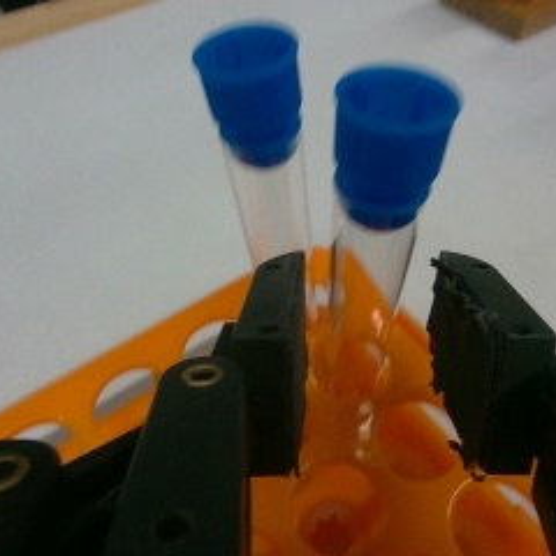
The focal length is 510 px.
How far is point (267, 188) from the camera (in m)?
0.093
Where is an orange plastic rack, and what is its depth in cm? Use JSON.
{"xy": [383, 496], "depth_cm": 10.1}
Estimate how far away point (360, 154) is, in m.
0.067
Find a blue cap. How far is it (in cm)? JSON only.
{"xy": [381, 144], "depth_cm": 6.4}
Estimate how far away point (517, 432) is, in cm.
7.6
